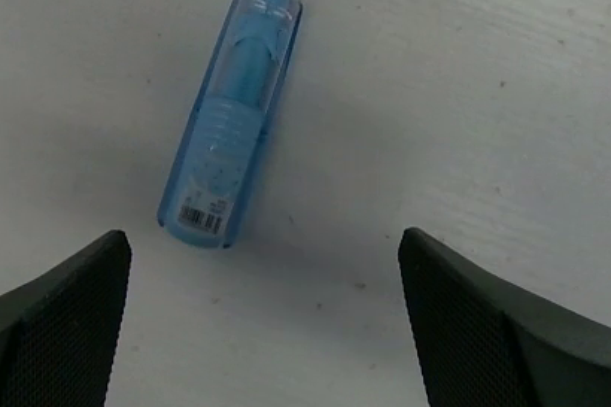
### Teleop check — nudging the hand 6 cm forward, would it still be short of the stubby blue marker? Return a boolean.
false

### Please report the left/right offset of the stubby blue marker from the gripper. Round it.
left 1 cm

